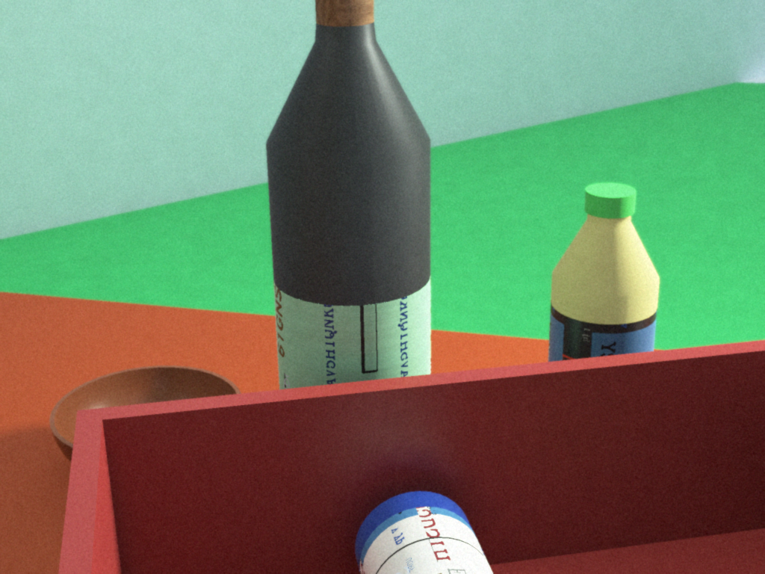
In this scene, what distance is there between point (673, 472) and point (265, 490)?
9.03 inches

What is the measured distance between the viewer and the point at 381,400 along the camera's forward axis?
0.582 metres

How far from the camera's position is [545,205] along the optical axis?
3287 mm

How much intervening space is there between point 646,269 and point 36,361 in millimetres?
487

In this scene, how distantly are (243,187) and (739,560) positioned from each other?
9.712 ft

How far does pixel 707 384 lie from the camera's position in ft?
2.025

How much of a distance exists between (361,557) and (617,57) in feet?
12.995

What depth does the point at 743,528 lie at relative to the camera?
25.99 inches

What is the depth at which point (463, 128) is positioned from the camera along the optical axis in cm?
395.2

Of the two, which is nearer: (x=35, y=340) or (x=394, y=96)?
(x=394, y=96)

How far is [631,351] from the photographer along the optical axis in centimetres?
68.7

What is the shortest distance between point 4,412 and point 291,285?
323mm

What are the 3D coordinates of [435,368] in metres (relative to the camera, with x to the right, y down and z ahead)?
(0.041, 0.063, 0.870)

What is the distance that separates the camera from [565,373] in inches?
23.51

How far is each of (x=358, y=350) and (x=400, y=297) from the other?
3.6cm

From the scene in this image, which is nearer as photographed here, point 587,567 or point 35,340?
point 587,567

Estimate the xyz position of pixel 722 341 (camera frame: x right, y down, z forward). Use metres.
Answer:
(0.725, 0.117, 2.410)

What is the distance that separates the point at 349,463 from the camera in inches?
23.31

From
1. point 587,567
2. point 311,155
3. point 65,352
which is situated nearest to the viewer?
point 311,155

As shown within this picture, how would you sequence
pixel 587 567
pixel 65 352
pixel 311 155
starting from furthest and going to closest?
pixel 65 352, pixel 587 567, pixel 311 155

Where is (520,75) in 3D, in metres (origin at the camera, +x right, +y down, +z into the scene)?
(0.492, -0.757, 4.035)

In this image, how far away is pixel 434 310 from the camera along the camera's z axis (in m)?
2.590

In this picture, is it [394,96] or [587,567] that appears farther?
[587,567]
